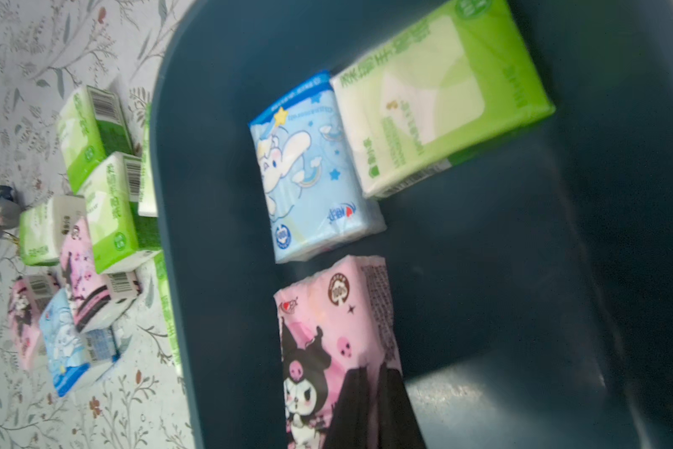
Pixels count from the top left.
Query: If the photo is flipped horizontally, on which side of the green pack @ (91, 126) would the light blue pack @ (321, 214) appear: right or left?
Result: Left
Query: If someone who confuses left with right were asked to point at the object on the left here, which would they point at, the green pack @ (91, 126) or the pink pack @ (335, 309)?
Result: The pink pack
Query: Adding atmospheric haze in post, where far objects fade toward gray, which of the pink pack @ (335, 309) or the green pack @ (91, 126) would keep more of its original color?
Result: The pink pack
